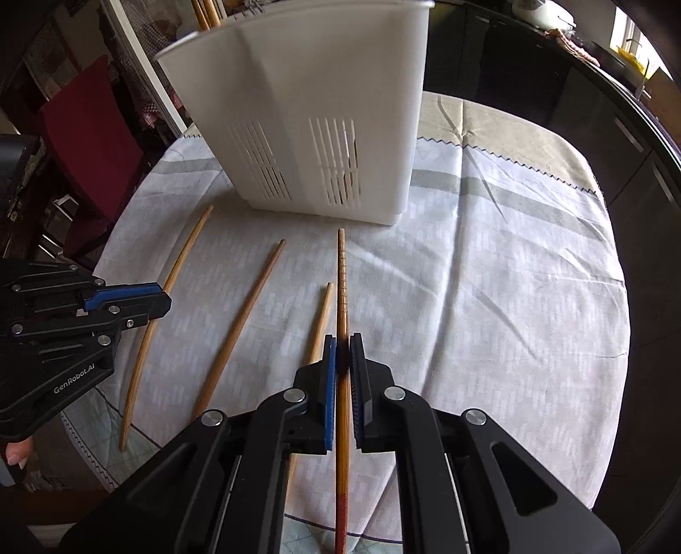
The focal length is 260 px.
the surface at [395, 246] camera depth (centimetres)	18.7
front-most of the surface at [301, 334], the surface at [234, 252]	surface at [301, 334]
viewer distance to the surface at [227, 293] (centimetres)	19.0
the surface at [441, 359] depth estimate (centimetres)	15.4
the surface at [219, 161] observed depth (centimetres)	16.2
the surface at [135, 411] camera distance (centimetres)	15.9
